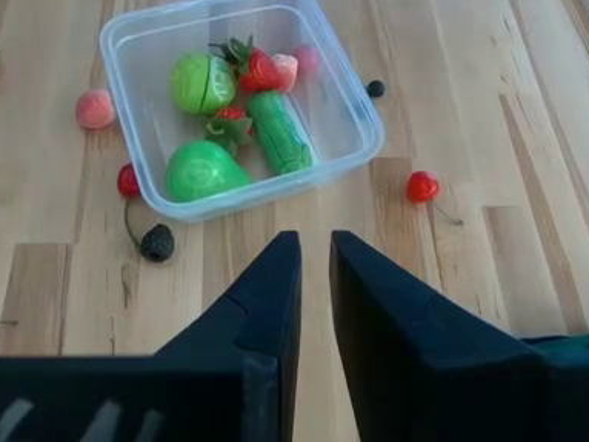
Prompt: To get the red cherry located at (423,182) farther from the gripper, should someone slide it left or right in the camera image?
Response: Right.

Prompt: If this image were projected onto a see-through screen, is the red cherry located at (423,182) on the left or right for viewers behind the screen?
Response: Left.

